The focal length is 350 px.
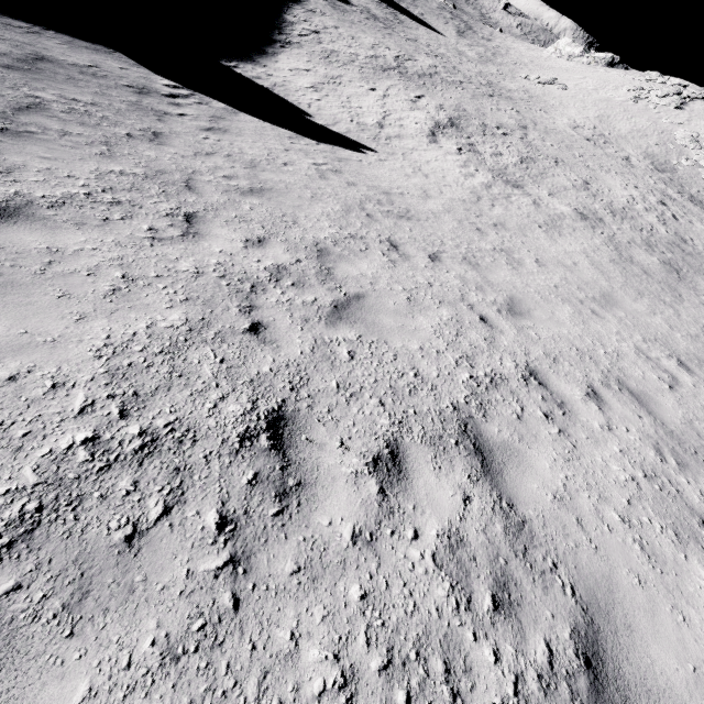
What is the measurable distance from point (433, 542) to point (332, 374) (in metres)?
1.88

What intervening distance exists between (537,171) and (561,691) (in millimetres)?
21948

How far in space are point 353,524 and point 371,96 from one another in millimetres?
24138

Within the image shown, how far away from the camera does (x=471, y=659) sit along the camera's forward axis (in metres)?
2.27

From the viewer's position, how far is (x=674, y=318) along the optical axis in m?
9.85

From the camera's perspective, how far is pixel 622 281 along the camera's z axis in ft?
35.8

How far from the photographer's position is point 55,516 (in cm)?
201

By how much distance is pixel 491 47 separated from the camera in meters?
49.6

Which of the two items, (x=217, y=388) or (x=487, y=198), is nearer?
(x=217, y=388)

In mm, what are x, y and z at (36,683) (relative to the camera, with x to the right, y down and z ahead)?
(-1384, 1457, 1546)

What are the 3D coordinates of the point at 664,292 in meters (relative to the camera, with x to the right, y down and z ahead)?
(9.97, -1.91, 11.21)

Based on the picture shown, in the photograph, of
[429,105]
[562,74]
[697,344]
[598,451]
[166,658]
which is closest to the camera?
[166,658]

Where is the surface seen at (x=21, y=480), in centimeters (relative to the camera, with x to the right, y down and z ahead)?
(-195, 76, 208)

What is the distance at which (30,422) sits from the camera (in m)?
2.33

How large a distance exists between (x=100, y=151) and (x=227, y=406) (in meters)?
6.06

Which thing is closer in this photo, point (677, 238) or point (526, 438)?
point (526, 438)

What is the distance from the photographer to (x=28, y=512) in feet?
6.49

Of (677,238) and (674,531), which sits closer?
(674,531)

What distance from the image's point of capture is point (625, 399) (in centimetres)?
574

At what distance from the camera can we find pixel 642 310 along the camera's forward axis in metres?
9.64

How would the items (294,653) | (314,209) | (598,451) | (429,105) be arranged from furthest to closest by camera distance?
(429,105) → (314,209) → (598,451) → (294,653)

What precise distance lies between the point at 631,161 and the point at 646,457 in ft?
110

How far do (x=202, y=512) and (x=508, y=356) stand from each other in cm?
479
